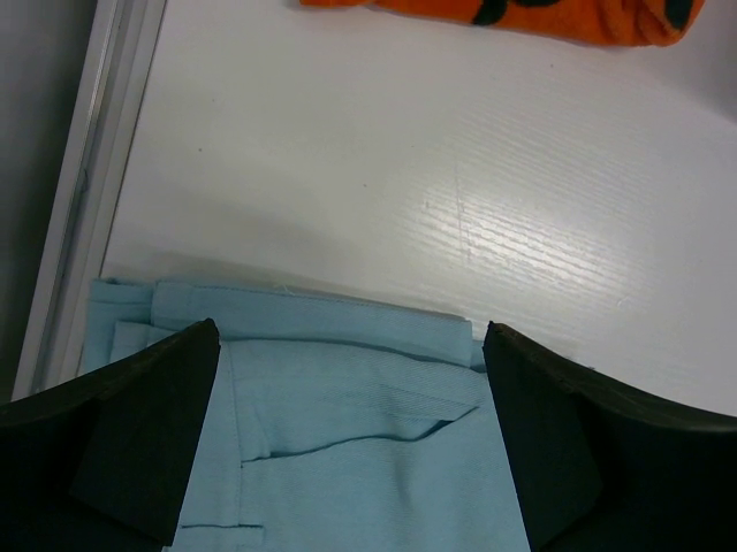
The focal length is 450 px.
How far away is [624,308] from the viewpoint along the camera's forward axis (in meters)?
0.290

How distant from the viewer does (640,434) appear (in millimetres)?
64

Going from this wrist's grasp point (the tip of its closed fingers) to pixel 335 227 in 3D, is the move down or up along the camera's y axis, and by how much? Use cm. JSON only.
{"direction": "up", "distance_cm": 4.7}

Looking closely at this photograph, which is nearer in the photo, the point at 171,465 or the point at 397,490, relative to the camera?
the point at 171,465

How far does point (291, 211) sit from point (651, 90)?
0.223m

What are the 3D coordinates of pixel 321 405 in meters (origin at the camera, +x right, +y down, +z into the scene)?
(-0.029, 0.074, 0.259)

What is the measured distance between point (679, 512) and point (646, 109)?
27.3 centimetres

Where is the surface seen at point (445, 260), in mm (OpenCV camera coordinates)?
(43, -10, 271)

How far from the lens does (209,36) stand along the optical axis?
0.771ft

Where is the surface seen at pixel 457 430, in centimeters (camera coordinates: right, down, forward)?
(5.0, 9.1, 26.6)

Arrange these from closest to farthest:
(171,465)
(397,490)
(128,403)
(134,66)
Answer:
1. (128,403)
2. (171,465)
3. (134,66)
4. (397,490)

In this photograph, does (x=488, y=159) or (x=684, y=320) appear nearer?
(x=488, y=159)

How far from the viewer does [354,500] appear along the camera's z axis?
0.272 meters

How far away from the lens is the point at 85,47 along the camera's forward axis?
0.846 ft

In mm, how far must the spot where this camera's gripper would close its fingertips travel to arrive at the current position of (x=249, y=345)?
117

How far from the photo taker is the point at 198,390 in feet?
0.426

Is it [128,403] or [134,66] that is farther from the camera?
[134,66]

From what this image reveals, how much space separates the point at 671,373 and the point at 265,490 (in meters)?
0.276

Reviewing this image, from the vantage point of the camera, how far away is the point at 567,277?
28.1 cm

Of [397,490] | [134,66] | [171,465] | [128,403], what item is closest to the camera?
[128,403]

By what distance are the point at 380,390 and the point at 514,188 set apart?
0.466 ft

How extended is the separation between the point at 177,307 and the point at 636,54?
0.297 m

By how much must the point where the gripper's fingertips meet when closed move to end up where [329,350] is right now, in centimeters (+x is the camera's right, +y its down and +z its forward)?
(-1.7, 2.3, 10.6)

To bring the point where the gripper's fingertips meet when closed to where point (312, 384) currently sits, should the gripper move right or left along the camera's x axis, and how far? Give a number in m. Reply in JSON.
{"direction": "left", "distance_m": 0.027}

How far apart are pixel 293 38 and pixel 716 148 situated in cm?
26.2

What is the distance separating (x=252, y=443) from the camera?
25.9cm

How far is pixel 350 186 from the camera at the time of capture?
25.7cm
